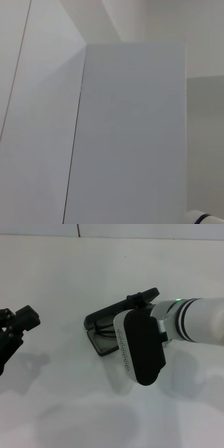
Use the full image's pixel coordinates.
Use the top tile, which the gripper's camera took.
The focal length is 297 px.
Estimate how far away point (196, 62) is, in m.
2.091
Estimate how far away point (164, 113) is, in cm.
102.4
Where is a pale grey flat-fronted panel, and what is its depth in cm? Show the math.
Position in the image: (134, 142)
Edges: (75, 138), (185, 138)
Apparent size = 185 − 75 = 110 px
Actual size ≈ 37.7 cm
Distance from the camera = focal length × actual size / apparent size = 297 × 37.7 / 110 = 101.8 cm
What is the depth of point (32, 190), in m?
0.822
